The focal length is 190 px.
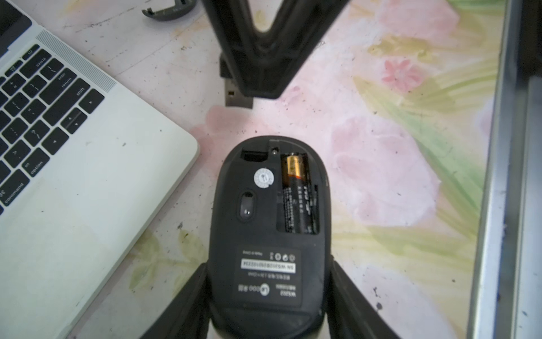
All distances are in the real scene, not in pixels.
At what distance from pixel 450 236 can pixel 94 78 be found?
0.917 ft

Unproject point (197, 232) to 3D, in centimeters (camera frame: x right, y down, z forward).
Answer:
(-4.7, 4.3, 12.7)

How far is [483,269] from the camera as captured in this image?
0.110 m

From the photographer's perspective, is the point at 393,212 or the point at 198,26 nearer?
the point at 393,212

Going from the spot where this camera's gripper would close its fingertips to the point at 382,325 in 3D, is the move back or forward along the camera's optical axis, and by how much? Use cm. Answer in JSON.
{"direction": "back", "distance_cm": 3.4}

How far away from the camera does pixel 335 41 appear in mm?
159

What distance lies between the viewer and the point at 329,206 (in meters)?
0.092

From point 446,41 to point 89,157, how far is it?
28.6 centimetres

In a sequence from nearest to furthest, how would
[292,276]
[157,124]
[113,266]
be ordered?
[292,276], [113,266], [157,124]

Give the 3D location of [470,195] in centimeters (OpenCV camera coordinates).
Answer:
(12.9, 1.8, 12.1)

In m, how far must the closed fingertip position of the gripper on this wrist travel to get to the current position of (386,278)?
0.073

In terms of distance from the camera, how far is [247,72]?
0.061m

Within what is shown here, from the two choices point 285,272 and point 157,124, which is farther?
point 157,124

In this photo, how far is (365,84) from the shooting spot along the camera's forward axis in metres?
0.147

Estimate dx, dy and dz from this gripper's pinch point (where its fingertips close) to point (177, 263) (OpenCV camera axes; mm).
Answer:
(-59, 10, 28)

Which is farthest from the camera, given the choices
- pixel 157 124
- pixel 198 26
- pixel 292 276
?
pixel 198 26

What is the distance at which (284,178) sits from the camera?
9.7cm

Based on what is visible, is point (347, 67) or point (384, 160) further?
point (347, 67)

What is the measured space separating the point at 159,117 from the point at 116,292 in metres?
0.113

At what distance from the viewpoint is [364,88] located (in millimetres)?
146

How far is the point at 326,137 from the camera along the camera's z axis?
0.138 m

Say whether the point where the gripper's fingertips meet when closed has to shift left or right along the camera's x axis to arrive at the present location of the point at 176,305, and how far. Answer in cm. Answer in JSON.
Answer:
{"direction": "left", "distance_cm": 3.3}

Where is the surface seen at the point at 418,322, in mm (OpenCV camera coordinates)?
(84, 82, 106)

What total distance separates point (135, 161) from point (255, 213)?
0.101m

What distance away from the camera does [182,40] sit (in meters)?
0.172
